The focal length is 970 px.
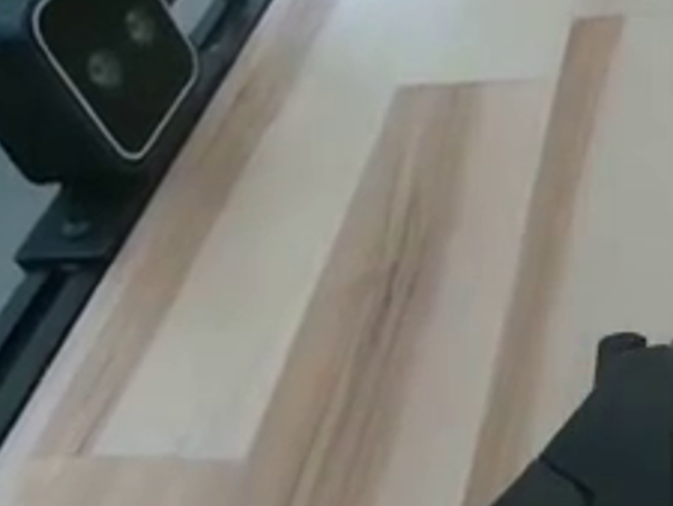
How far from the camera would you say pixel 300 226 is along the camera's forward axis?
0.231m

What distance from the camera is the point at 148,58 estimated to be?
256 mm

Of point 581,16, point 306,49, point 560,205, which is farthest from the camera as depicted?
point 306,49

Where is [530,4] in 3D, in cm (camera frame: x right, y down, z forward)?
(5.4, -7.0, 26.6)

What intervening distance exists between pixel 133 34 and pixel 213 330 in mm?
83

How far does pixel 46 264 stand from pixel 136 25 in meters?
0.061

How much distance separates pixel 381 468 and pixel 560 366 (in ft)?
0.121

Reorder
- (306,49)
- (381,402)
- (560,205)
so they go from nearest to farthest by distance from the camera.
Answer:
1. (381,402)
2. (560,205)
3. (306,49)

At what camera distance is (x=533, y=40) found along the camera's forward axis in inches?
9.95

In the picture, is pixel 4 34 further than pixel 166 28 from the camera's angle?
No

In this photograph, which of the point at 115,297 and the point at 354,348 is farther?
the point at 115,297

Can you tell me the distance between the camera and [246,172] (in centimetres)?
25.1

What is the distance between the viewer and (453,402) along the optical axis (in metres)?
0.181

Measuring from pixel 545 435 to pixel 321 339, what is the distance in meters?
0.054

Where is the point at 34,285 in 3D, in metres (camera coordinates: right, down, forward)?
(-0.067, 0.007, 0.246)

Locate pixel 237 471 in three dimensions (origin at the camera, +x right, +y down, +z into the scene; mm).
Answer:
(-17, 39, 187)

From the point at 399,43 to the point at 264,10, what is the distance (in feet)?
0.183

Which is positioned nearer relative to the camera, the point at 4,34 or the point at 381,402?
the point at 381,402

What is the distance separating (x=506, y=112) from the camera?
0.771 ft

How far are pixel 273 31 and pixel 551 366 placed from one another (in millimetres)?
157

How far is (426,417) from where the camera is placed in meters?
0.181

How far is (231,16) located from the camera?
1.013 ft

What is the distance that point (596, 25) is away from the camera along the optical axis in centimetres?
25.0
